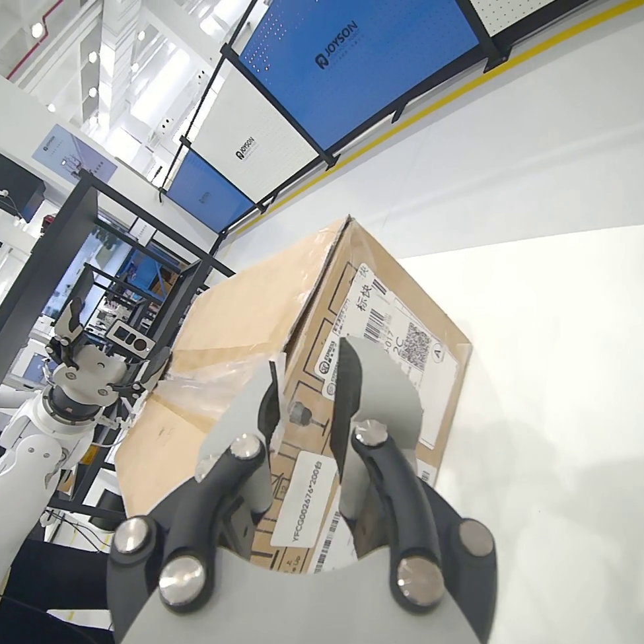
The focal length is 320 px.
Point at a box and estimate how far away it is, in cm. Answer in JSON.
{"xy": [336, 284], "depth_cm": 19.1}
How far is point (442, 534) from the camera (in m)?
0.069
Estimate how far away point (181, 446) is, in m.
0.243
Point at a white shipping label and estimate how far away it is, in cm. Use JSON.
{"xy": [307, 497], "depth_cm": 18.8}
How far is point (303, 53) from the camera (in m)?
2.057
